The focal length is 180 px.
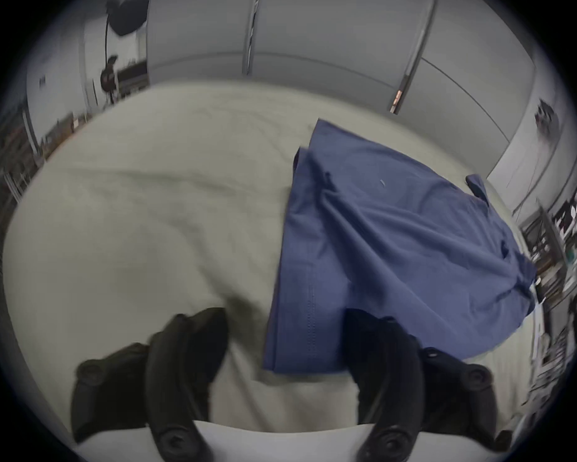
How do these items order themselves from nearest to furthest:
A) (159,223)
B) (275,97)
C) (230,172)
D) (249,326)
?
(249,326) → (159,223) → (230,172) → (275,97)

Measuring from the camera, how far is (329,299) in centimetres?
12.1

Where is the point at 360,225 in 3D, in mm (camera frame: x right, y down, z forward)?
(69, -5, 161)

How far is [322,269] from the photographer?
0.14 meters

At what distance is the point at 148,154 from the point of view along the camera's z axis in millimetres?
156

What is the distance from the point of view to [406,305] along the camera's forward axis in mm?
121

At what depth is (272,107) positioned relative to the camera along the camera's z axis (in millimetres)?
268

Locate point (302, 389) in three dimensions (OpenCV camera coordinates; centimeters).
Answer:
(1.0, 10.8, 8.9)

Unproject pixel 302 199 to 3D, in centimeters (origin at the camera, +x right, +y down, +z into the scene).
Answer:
(1.4, -3.0, 17.1)

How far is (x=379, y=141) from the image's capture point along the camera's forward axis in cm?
26.5

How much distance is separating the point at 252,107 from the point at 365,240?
0.922 ft

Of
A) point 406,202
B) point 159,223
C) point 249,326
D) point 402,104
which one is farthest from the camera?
point 402,104

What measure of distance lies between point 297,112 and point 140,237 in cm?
29.7

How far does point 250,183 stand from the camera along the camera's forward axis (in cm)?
14.8

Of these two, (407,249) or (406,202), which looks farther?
(406,202)

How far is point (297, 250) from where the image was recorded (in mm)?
140

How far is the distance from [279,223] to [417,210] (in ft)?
0.66

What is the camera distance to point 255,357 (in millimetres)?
88

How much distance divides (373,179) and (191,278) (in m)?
0.24

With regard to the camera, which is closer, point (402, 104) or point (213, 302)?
point (213, 302)

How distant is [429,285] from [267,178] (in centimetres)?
20.4

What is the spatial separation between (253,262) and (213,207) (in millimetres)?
55

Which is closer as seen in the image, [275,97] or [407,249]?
[407,249]
